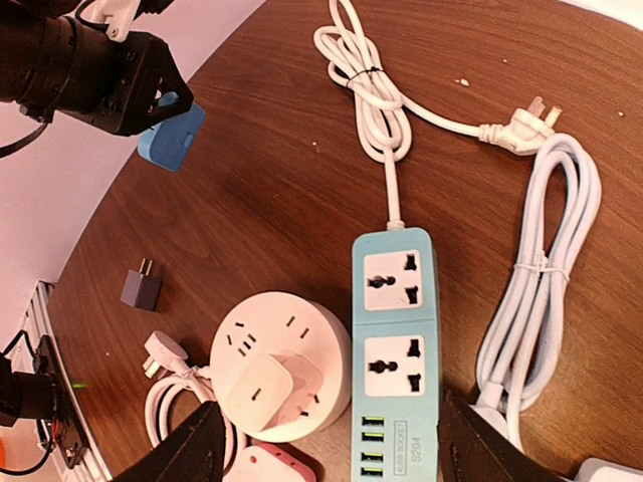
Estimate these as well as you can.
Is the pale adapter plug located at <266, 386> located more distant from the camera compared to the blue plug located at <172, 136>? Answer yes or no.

no

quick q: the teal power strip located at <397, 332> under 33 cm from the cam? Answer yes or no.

yes

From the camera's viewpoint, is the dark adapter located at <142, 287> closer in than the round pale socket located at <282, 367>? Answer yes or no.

no

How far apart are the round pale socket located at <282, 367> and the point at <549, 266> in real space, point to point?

157 mm

